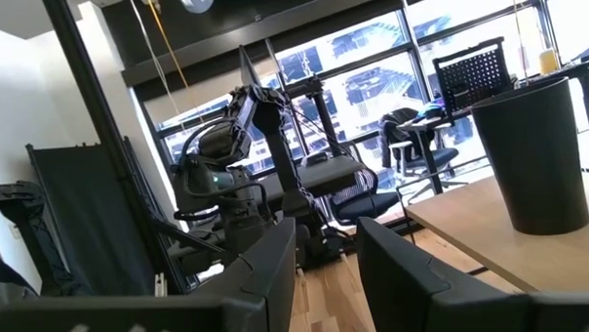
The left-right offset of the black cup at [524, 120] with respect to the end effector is 17.7 centimeters right.
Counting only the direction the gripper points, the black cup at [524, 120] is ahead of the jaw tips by 16.7 centimeters.
